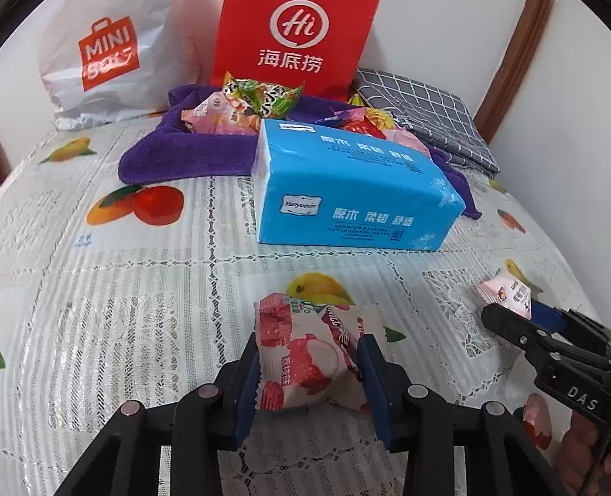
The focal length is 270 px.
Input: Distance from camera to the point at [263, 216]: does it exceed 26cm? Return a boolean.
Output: false
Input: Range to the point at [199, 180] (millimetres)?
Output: around 212mm
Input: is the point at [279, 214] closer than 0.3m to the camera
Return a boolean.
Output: true
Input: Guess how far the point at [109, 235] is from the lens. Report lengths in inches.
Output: around 5.9in
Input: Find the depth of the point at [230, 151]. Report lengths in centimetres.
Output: around 21.0cm
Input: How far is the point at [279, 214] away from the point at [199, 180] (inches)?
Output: around 3.9in
